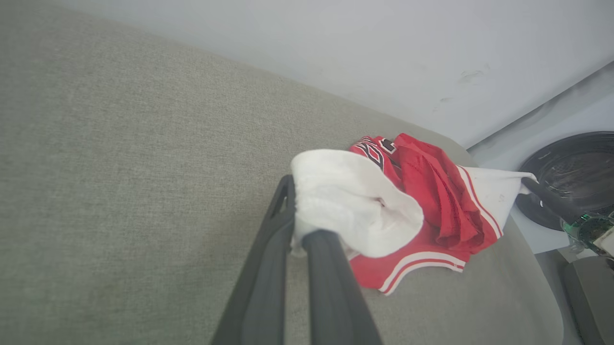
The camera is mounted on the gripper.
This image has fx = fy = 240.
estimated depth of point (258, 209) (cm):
20.6
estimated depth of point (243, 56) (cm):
50.6
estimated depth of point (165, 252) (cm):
15.4
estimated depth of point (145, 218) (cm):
15.9
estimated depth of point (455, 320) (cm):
26.1
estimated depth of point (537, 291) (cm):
42.0
